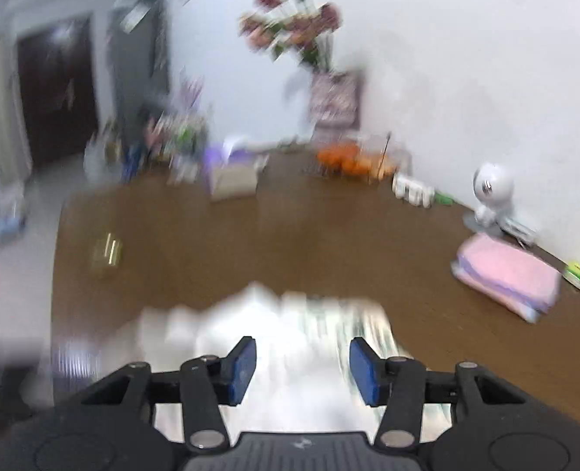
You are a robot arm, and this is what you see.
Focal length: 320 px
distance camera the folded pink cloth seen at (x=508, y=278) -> 37.0 cm
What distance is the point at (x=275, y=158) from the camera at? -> 79.6 cm
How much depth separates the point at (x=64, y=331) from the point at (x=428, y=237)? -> 16.8 cm
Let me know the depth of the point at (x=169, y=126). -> 198.6 cm
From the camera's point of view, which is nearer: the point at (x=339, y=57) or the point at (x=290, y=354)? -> the point at (x=290, y=354)
